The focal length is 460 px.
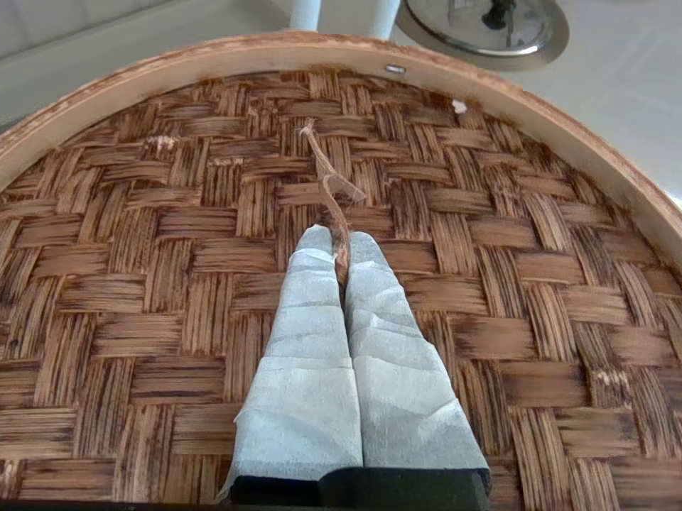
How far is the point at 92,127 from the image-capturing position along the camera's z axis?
0.173 metres

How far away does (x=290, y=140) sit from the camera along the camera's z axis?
17.9cm

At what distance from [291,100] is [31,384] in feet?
0.464

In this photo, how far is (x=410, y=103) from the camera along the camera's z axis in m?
0.202

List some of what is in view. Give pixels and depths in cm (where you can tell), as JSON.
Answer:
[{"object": "lid", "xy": [494, 27]}, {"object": "thin twisted fibre handle", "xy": [332, 177], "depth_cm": 16.6}]

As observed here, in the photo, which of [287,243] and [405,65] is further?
[405,65]

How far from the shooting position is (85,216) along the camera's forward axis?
0.489ft

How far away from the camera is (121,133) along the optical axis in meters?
0.173

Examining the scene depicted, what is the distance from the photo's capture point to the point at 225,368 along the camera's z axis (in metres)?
0.126

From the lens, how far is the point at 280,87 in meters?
0.198

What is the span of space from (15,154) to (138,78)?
0.184 ft

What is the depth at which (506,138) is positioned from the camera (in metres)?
0.194

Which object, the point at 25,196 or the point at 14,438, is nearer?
the point at 14,438

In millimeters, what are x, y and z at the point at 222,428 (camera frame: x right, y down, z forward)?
(-31, 45, 118)

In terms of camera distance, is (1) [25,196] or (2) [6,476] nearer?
(2) [6,476]

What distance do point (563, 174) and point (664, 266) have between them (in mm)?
47

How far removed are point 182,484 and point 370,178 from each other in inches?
4.56

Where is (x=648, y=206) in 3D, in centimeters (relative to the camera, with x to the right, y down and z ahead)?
(10.6, -1.7, 17.0)
